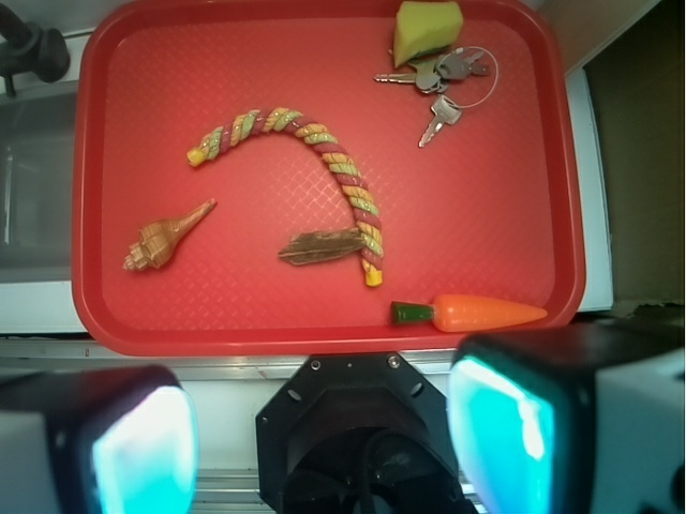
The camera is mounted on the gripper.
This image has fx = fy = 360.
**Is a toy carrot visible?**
yes

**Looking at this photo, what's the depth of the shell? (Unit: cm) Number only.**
25.9

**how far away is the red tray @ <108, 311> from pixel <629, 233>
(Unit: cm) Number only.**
43.8

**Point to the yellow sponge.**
<428, 28>

